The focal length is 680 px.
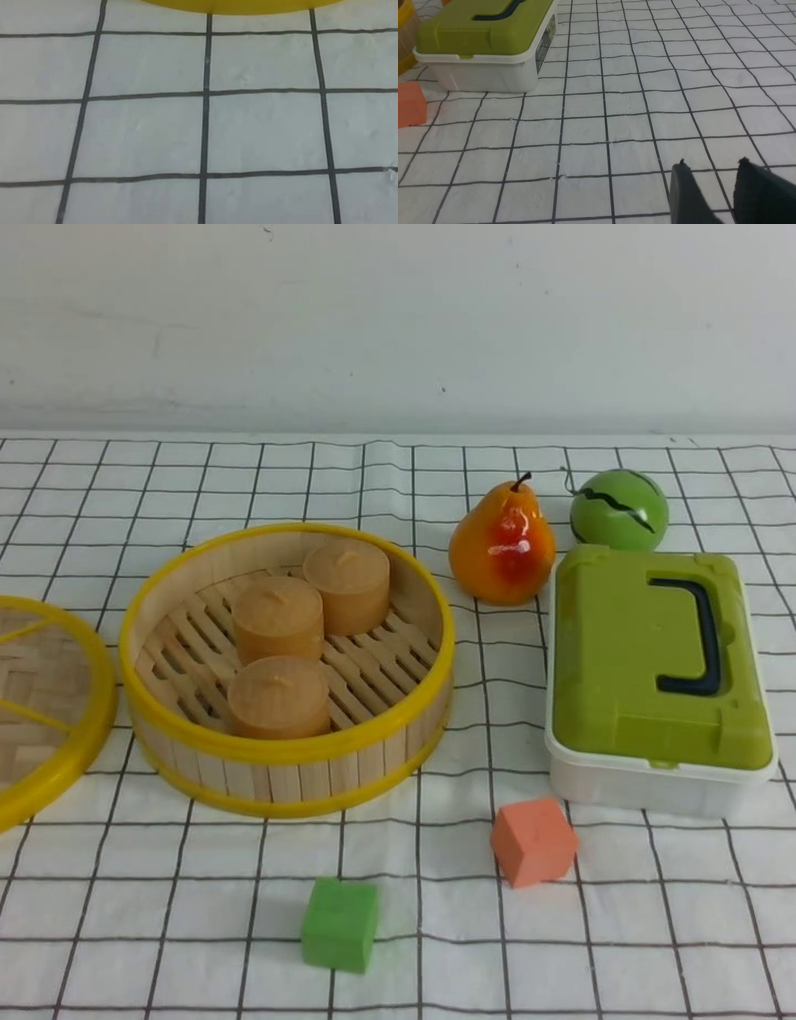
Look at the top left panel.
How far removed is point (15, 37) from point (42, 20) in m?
0.014

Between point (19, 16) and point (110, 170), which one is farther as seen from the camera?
point (19, 16)

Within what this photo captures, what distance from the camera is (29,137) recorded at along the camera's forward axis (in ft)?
0.897

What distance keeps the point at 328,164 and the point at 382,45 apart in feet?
0.241

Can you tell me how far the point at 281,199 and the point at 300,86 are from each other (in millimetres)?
57

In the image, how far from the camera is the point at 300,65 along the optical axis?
291mm

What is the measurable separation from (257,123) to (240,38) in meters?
0.050

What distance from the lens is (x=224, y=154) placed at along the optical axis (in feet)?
0.860

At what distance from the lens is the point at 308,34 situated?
0.304m

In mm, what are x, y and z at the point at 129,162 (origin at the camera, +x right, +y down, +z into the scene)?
(-25, 19, 262)

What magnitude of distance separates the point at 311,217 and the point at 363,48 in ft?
0.300

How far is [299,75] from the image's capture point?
287 millimetres

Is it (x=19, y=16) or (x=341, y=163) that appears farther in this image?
(x=19, y=16)

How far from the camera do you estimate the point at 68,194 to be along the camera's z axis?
0.836 feet

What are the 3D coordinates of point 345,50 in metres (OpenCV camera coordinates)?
(0.065, -0.027, 0.296)

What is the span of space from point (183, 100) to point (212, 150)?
2.9cm

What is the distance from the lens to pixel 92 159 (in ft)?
0.868

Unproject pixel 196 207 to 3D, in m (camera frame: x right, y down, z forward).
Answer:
(0.000, 0.034, 0.247)

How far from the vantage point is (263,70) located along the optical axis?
29.0 centimetres

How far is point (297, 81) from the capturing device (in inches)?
11.24
